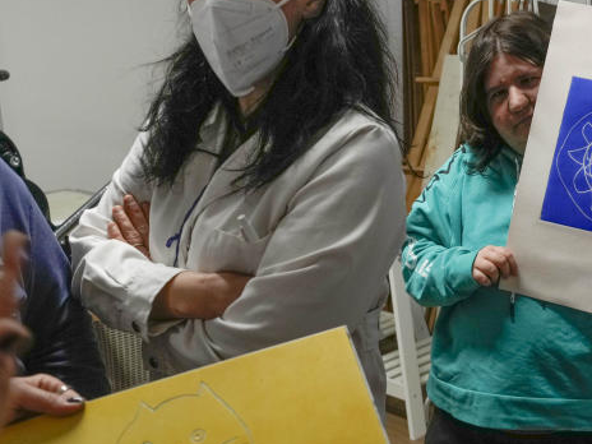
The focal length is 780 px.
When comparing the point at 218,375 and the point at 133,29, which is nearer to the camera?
the point at 218,375

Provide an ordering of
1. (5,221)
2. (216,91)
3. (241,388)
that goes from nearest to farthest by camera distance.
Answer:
(241,388)
(5,221)
(216,91)

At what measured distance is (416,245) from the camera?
5.14ft

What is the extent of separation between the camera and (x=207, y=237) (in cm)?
111

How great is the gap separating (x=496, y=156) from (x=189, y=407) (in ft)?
3.09

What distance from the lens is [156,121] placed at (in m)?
1.30

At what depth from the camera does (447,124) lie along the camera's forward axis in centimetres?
316

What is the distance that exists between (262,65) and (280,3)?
93mm

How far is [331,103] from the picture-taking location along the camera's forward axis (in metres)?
1.10

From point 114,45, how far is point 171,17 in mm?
314

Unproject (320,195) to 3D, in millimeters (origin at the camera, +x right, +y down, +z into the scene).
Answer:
(34, -34, 1028)

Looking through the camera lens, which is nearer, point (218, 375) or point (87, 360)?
point (218, 375)

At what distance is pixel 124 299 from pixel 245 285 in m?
0.18

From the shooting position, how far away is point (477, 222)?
1496 mm

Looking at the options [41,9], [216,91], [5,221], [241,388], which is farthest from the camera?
[41,9]

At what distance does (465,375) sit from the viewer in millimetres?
1465

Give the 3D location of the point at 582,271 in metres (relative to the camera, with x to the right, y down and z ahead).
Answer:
(0.48, 0.08, 1.26)

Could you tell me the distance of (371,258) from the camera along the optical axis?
3.42ft

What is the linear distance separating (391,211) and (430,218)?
0.56 m

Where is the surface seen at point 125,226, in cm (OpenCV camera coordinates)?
(-26, 1, 127)

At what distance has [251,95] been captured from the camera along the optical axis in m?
1.21

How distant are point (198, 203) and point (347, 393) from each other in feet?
1.59

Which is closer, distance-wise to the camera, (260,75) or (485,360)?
(260,75)
